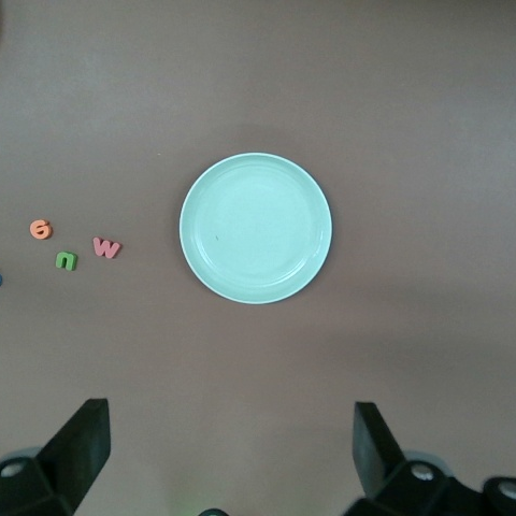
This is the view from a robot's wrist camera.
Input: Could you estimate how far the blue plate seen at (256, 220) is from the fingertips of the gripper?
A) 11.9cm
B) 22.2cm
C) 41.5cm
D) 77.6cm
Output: C
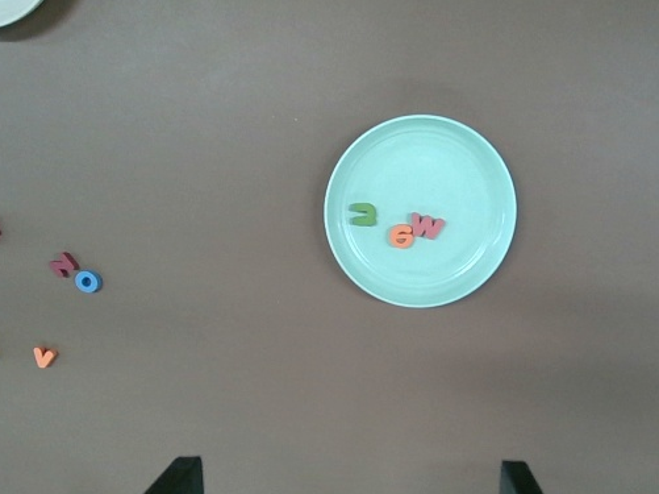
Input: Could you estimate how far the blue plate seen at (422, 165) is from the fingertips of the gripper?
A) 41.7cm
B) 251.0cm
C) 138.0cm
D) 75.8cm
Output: A
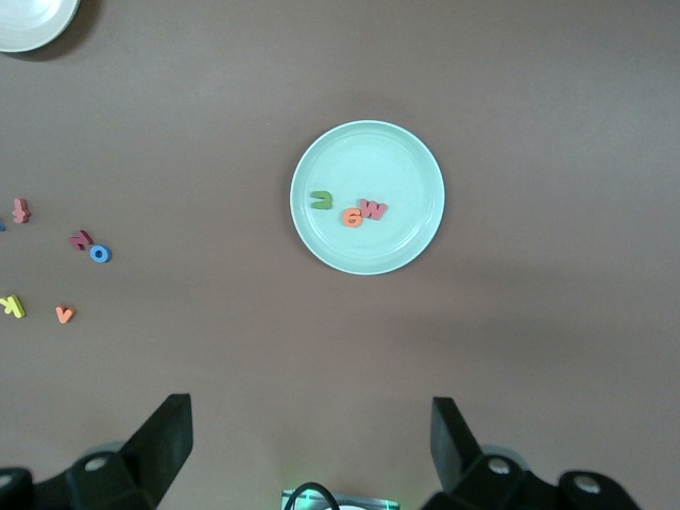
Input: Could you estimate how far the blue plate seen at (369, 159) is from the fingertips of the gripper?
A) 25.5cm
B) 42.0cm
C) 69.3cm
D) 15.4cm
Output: B
